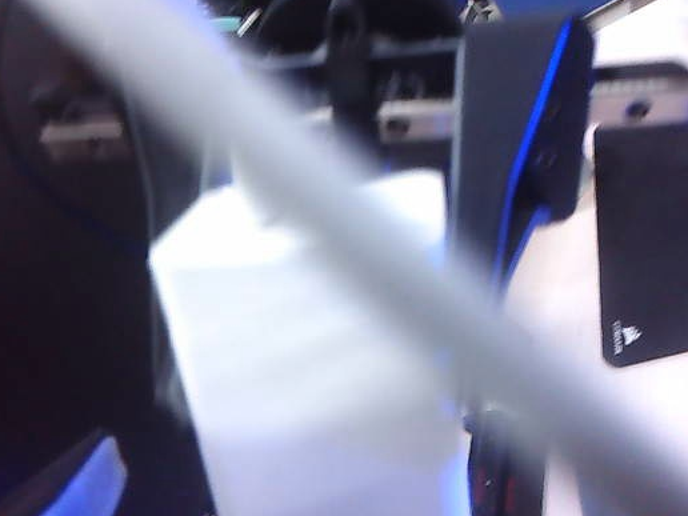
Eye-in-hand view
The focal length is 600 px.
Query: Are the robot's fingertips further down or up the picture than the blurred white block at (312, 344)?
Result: down
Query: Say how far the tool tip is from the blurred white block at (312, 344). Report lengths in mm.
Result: 18 millimeters
